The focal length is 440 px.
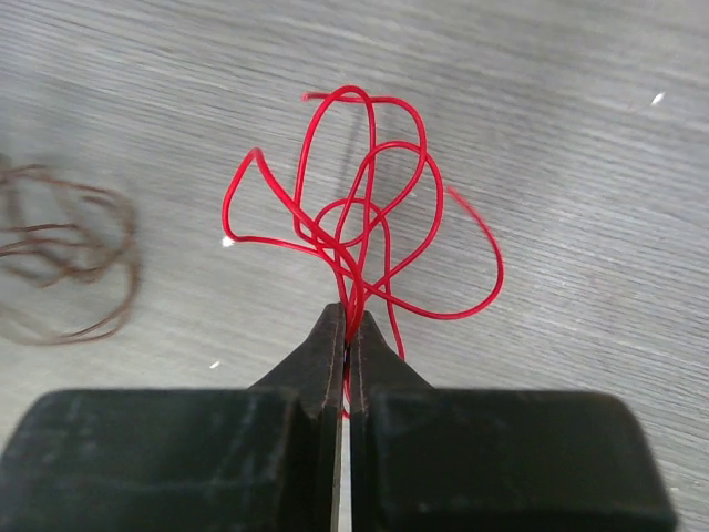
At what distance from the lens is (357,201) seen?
0.17 m

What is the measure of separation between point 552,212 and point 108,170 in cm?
18.5

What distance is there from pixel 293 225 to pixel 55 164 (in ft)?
0.36

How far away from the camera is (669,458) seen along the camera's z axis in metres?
0.18

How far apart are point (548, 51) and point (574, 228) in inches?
2.55

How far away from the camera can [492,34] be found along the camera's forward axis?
0.15 meters

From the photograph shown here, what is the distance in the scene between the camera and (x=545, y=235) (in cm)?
16.7

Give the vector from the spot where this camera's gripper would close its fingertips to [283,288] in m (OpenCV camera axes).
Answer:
(-0.029, -0.008, 0.040)

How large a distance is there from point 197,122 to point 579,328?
0.579 ft

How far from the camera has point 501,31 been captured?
151 mm

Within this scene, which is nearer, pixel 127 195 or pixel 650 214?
pixel 650 214

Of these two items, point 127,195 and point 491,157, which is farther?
point 127,195

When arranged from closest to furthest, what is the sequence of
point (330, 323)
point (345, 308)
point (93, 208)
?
point (330, 323), point (345, 308), point (93, 208)

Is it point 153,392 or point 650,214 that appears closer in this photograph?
point 153,392

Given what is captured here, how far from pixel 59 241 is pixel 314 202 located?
124 mm

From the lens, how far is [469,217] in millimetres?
170

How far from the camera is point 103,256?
7.79 inches

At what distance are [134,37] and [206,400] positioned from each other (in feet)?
0.61

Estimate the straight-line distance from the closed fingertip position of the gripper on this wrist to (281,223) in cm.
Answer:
5.6

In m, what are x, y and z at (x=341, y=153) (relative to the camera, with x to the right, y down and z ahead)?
(-0.006, -0.044, 0.170)

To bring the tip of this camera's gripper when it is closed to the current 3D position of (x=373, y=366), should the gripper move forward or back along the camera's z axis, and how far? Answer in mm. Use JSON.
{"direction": "back", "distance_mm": 57}

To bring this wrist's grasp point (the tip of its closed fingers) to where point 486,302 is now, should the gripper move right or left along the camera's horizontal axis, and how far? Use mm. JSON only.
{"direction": "right", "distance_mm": 56}

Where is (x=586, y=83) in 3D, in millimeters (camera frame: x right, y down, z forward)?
(81, -64, 151)

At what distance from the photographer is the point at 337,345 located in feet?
0.35

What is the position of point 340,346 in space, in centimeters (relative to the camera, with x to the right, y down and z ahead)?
(-0.4, 2.0, 10.6)

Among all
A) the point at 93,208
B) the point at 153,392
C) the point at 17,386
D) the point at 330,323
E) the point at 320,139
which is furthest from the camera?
the point at 17,386

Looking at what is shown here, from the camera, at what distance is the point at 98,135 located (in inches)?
7.21
